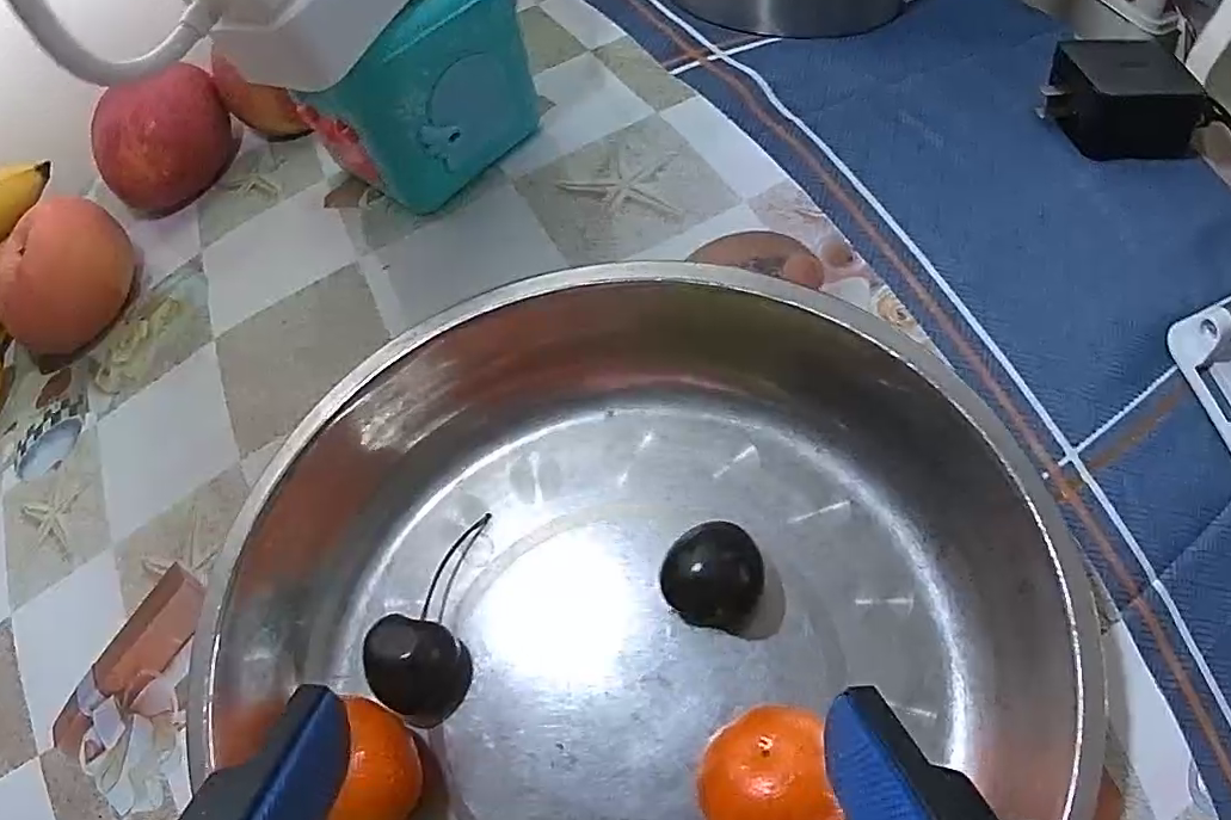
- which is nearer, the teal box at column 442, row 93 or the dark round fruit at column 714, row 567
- the dark round fruit
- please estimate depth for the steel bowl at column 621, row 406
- ~21.6 cm
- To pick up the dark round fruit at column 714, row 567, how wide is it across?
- ~2.6 cm
